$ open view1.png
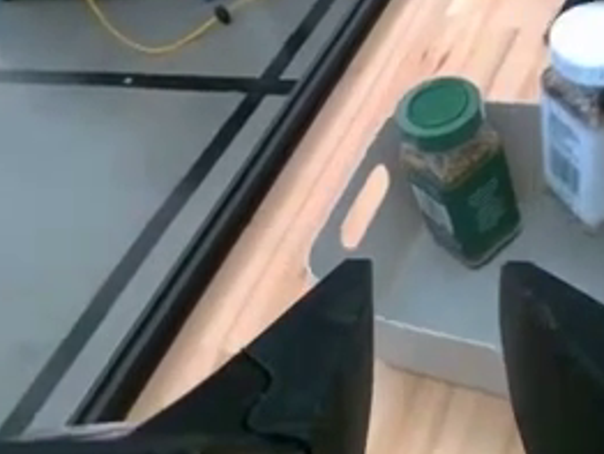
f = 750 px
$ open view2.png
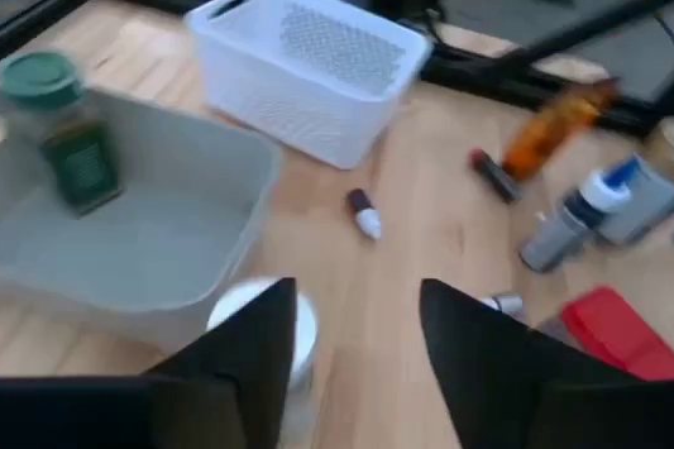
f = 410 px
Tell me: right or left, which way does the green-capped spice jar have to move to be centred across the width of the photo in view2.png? right
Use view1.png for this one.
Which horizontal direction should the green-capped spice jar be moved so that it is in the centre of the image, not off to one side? left
